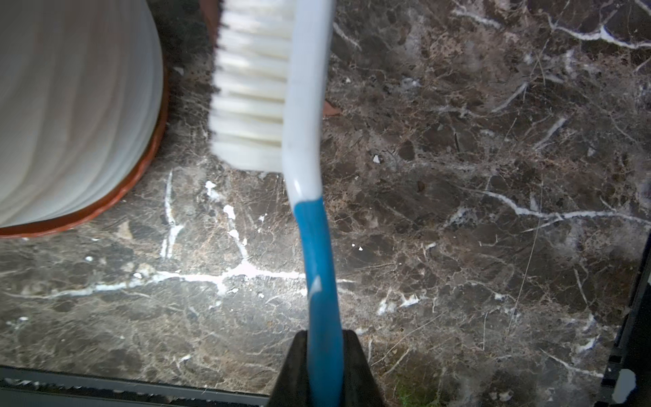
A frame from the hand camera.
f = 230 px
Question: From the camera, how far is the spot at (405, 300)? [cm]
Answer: 22.8 centimeters

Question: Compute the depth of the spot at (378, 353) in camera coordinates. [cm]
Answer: 23.0 centimeters

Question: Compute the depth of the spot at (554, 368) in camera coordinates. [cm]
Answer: 25.5 centimeters

